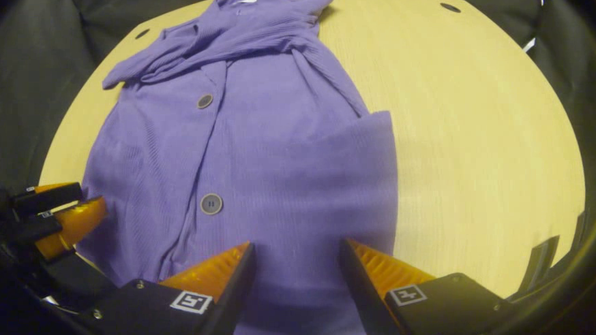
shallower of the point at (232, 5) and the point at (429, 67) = point at (429, 67)
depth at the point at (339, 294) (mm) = 138
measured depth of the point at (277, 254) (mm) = 156
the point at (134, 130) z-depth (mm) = 207
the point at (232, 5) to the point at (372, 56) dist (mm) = 374
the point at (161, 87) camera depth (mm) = 244
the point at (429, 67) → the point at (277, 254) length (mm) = 304
